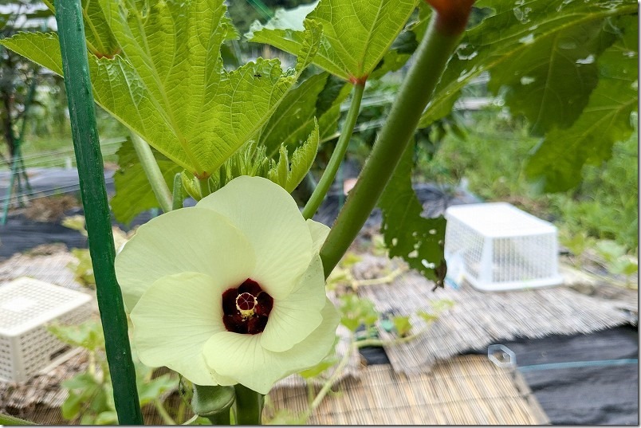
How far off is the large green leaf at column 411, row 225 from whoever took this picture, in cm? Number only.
37.2
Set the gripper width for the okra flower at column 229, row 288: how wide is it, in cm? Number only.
8.0
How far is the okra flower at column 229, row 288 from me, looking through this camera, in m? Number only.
0.259
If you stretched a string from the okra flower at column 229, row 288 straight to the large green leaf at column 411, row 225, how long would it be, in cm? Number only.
14.6
